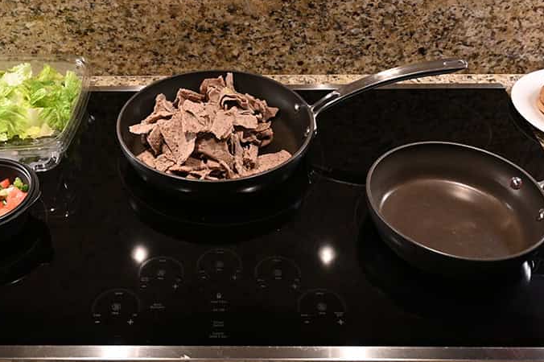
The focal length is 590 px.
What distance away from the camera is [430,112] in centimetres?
134

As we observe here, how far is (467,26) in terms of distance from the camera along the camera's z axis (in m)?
1.33

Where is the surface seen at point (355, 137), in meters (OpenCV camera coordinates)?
(0.17, -0.09, 1.27)

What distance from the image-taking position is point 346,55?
1365 mm

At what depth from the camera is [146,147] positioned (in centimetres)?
114

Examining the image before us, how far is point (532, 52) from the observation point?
1383 mm

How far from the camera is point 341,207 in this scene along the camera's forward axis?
3.62ft

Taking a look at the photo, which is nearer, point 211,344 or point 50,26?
point 211,344

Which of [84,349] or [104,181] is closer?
[84,349]

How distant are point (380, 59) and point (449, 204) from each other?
434 millimetres

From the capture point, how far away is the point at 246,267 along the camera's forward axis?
97cm

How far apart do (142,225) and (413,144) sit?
514 millimetres

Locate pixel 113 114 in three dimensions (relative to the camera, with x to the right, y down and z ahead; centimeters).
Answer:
(-35, -15, 128)

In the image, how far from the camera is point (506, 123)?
4.27 feet

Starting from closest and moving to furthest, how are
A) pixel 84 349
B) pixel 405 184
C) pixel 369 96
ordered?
pixel 84 349 → pixel 405 184 → pixel 369 96

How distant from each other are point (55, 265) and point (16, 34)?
24.3 inches

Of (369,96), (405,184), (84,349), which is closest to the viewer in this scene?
(84,349)

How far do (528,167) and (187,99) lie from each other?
26.7 inches

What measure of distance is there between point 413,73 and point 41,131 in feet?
2.45

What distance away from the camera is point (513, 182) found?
1086 mm

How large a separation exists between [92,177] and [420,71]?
26.6 inches

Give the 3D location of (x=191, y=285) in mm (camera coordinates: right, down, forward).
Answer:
(-127, 163, 934)

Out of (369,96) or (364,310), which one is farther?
(369,96)
